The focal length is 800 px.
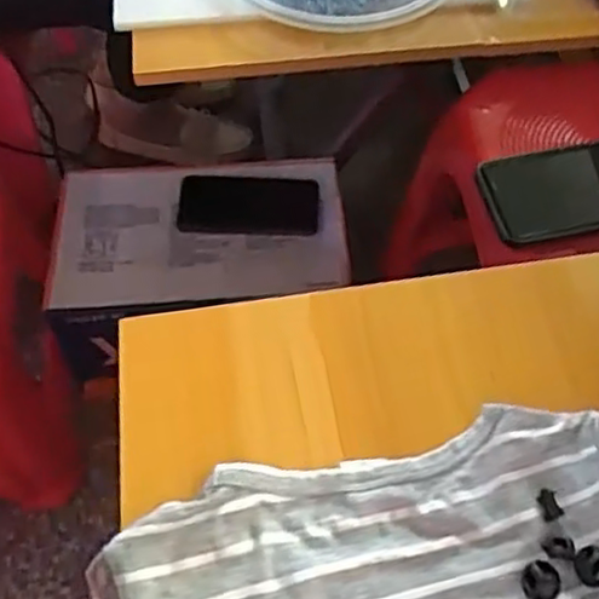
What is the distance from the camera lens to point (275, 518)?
1.346 ft

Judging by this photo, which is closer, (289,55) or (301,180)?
(289,55)

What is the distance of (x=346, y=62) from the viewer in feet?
2.18

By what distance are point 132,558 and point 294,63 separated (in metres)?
0.42

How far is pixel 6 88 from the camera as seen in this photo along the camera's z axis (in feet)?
3.11

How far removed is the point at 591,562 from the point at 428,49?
0.43 metres

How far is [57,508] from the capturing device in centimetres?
99.3

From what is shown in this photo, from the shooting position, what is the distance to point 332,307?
0.49 meters

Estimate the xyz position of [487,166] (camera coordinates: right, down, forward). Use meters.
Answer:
(0.151, -0.107, 0.625)

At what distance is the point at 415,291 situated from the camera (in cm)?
48.2

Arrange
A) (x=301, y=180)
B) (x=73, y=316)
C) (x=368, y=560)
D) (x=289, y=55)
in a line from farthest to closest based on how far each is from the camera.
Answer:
(x=301, y=180) > (x=73, y=316) > (x=289, y=55) > (x=368, y=560)

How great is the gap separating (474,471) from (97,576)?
0.618 feet

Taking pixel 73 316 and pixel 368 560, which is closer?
pixel 368 560

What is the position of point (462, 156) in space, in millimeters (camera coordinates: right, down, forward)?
(161, -141, 767)

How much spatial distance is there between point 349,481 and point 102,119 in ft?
3.13

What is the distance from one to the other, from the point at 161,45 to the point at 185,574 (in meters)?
0.43

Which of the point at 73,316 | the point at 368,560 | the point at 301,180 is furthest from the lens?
the point at 301,180

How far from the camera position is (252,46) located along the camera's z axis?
66.2 centimetres

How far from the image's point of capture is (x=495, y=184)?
64.0 centimetres

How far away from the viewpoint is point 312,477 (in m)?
0.42

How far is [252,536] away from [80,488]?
656mm

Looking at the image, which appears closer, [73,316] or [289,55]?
[289,55]

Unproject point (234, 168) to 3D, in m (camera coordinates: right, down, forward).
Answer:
(-0.082, -0.167, 1.003)
